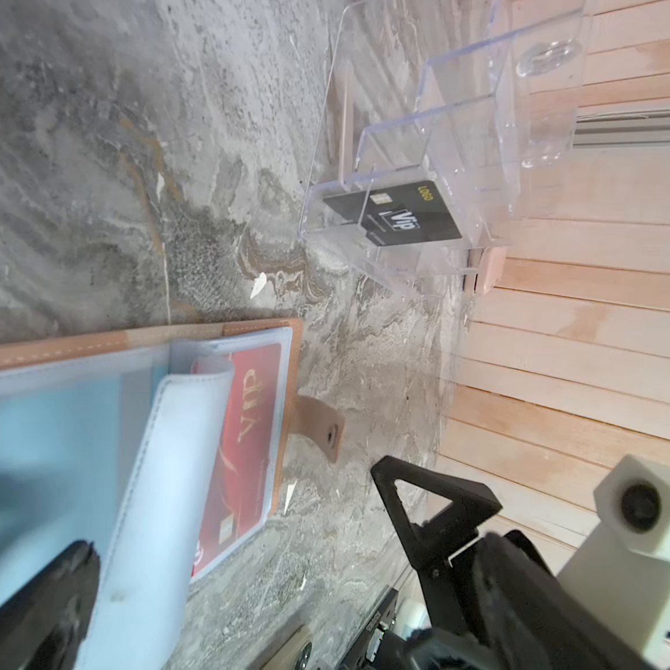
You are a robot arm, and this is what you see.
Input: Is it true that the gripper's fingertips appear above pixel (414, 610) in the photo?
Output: yes
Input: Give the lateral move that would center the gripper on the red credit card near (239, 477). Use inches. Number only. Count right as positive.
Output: -0.8
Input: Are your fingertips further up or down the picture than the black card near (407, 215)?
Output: down
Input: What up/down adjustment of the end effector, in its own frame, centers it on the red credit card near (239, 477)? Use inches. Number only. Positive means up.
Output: -1.8
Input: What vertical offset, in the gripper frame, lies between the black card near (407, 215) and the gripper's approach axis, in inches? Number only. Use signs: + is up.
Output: 1.9
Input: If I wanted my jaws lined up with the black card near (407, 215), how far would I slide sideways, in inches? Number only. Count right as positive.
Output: 2.5
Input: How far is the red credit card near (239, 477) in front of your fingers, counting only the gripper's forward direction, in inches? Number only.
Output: 2.7
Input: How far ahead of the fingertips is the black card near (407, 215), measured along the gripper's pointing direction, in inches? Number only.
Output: 5.8
